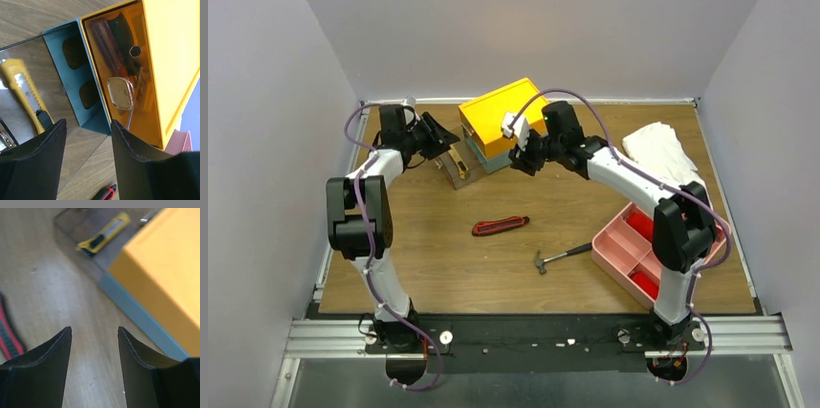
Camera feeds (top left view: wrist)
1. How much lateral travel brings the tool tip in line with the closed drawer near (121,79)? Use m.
Right 0.032 meters.
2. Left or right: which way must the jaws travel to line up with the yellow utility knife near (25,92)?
Left.
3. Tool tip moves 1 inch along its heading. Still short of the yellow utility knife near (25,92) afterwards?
Yes.
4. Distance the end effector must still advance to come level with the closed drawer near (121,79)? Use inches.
1.5 inches.
